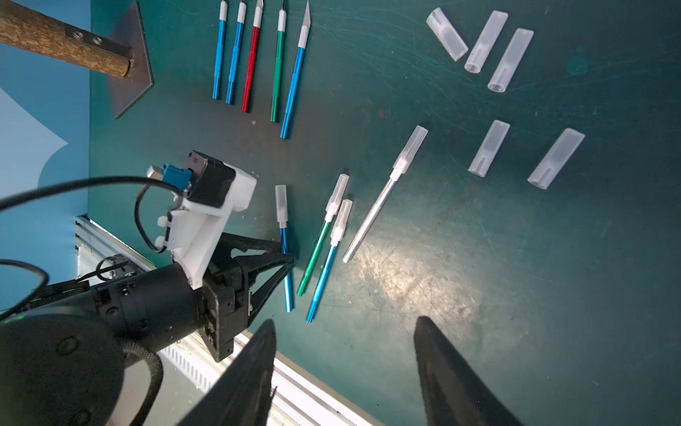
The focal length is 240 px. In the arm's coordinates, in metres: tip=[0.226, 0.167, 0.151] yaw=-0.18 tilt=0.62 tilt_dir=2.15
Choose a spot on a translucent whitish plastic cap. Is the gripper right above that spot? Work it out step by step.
Translucent whitish plastic cap: pixel (341, 220)
Where the gripper would land: (410, 255)
Offset right in the image ≈ -0.068 m
Offset up in the image ≈ 0.027 m
Image right, in the arm's axes = (cos(yaw), sin(yaw)) = (cos(-0.18), sin(-0.18)) = (0.984, -0.179)
Image up, in the arm's axes = (-sin(yaw), cos(yaw)) = (0.179, 0.984)
Move = offset right × image right + offset up × image up = -0.068 × (0.984, -0.179) + 0.027 × (0.179, 0.984) = (-0.062, 0.039) m
Goal = tip + move = (0.226, 0.167) + (-0.062, 0.039) = (0.164, 0.206) m
Distance to move = √((-0.062)² + 0.039²) = 0.073 m
Lined up (within 0.02 m)? 0.073 ≥ 0.02, so no
